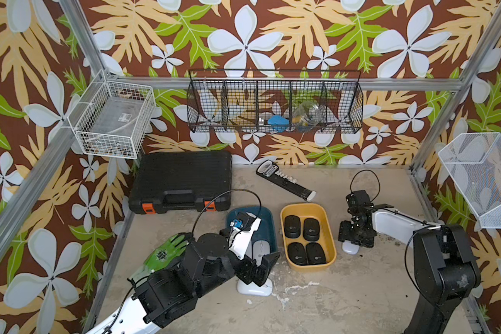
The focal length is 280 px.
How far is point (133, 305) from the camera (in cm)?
46.3
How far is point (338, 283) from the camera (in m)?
0.906
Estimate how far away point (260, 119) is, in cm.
97.8
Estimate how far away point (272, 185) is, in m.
1.164
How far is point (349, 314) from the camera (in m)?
0.851
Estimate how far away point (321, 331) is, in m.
0.822
